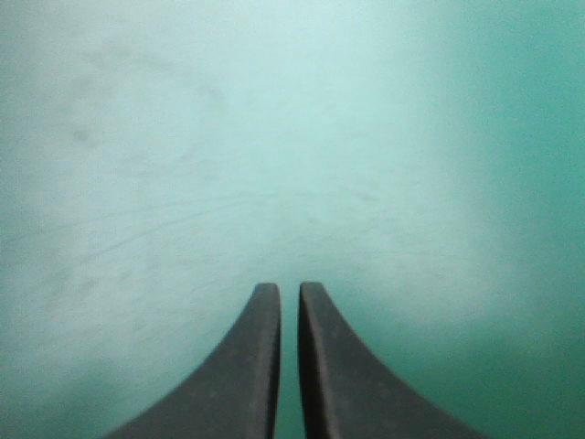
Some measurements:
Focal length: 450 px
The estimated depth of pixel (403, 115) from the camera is 393 millimetres.
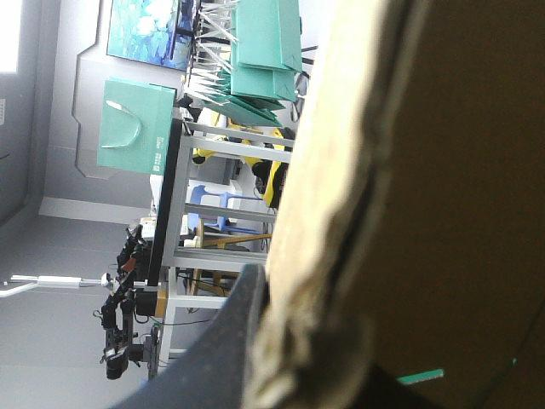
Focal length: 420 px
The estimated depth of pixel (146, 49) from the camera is 5017 millimetres.
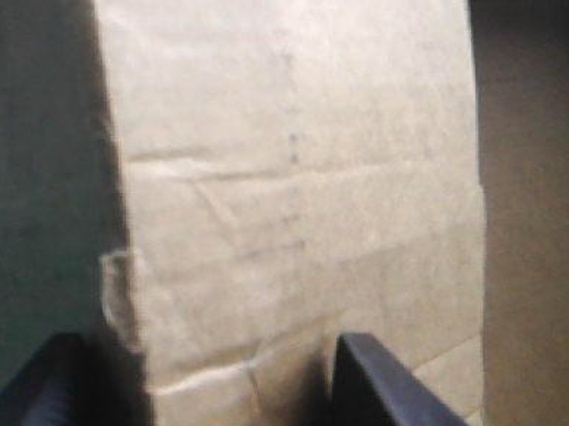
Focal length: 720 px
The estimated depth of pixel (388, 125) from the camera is 146 millimetres.
